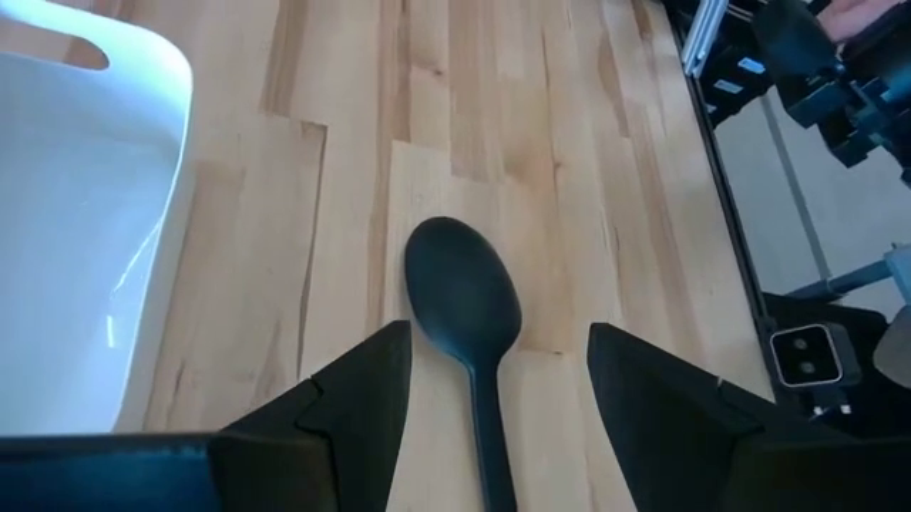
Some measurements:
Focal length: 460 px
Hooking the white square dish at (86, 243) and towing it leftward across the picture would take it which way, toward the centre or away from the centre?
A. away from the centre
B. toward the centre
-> A
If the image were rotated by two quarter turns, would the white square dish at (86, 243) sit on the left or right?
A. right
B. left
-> A
